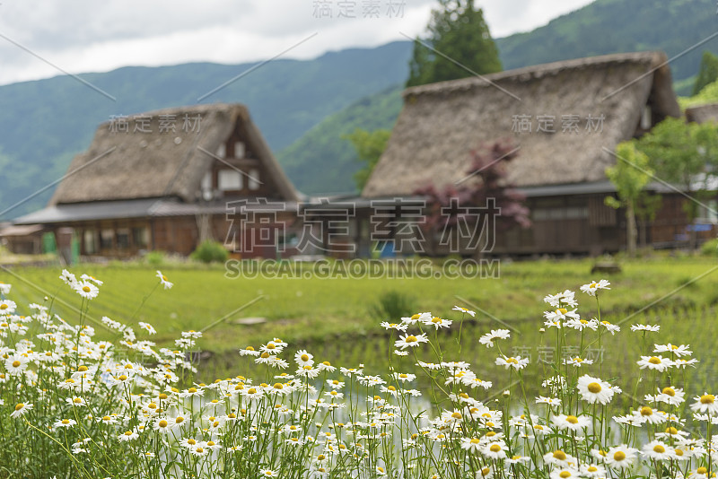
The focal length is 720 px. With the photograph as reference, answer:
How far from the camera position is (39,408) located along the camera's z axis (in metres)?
2.69

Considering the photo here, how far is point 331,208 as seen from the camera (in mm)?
19656

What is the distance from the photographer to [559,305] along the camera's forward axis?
7.14ft

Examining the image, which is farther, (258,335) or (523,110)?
(523,110)

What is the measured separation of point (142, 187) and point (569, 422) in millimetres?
20455

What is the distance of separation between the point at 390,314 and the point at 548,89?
46.4 feet

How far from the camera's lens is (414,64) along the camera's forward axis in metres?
27.9

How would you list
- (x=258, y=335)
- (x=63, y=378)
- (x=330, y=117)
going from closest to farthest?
(x=63, y=378), (x=258, y=335), (x=330, y=117)

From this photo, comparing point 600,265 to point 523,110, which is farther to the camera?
point 523,110

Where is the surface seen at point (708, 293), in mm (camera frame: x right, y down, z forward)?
(4429, 688, 9141)

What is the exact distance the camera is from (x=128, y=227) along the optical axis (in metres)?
21.3

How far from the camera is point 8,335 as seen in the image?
318 centimetres

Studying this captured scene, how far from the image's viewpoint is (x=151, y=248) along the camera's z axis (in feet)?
67.4

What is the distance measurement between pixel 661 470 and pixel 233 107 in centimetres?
2052

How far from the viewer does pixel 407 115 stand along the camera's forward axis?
21.9 m

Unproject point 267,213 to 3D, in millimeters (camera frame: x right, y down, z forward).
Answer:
(-2819, -811, 22109)

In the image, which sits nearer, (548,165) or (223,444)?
(223,444)

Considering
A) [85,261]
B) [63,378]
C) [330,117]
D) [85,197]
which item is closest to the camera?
[63,378]

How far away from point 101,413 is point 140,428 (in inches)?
16.3

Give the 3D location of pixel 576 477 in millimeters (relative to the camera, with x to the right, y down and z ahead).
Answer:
(515, 564, 1708)

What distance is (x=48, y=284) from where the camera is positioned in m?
10.0

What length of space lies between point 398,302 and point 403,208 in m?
12.2

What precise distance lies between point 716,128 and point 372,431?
16.5 meters
